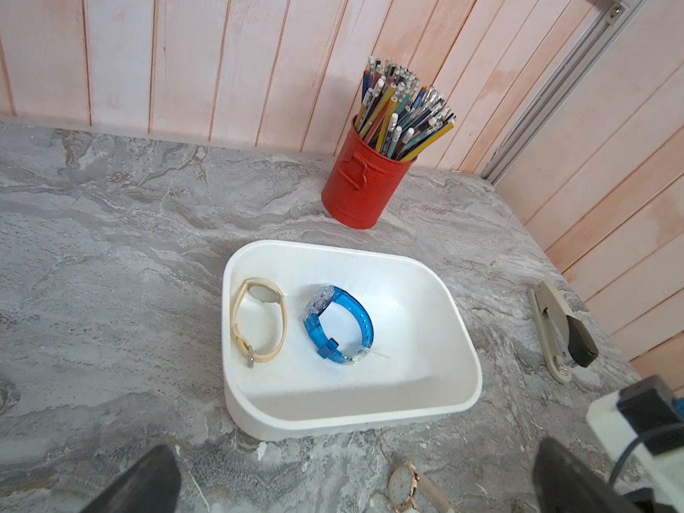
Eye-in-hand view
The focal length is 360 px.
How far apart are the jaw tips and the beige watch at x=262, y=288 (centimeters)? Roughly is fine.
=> 27 centimeters
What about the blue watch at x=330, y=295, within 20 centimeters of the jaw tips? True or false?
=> false
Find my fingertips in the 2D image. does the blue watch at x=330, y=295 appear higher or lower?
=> higher
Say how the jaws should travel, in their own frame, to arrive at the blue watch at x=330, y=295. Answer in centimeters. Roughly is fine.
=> 3 centimeters to the left, 11 centimeters down and 24 centimeters forward
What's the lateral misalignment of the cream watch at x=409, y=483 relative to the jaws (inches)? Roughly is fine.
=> 2 inches to the right
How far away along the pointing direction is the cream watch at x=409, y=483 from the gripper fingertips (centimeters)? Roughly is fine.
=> 12 centimeters
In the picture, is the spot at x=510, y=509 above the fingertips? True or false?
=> false
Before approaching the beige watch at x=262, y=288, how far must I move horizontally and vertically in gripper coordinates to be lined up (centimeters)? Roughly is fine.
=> 9 centimeters to the left and 10 centimeters down
